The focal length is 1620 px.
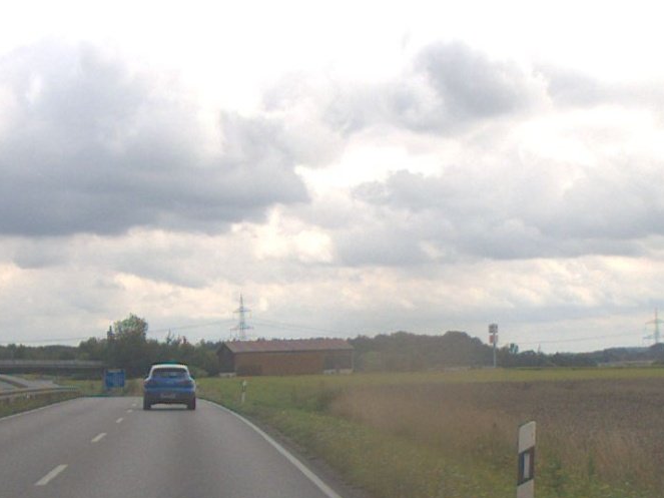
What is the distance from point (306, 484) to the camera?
20.1 m

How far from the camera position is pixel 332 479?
21.1 metres

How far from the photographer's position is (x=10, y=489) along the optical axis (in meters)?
19.3

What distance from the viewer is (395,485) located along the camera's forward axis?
61.4ft

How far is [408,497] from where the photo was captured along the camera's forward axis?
54.6ft

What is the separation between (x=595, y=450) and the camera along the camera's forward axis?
22766 millimetres

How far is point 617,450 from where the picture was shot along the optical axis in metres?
23.2

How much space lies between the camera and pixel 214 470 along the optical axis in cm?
2261

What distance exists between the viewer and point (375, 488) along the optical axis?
19.7 metres
